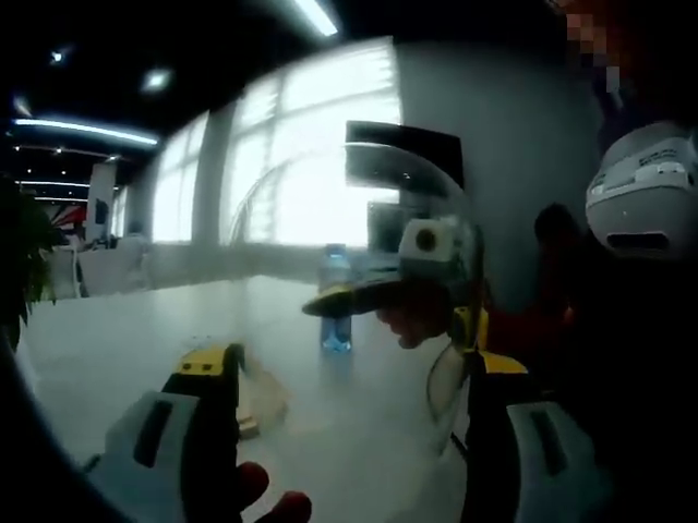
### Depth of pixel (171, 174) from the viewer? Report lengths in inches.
103.4 inches, roughly.

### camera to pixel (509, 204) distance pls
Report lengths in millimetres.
It's roughly 1088 millimetres from the lens.

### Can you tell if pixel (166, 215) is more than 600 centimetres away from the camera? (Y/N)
N

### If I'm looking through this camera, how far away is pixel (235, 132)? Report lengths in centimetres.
The depth is 208.3 centimetres.

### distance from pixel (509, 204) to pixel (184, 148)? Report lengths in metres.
Just about 3.966 metres.

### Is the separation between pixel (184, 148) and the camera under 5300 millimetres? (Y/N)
Y

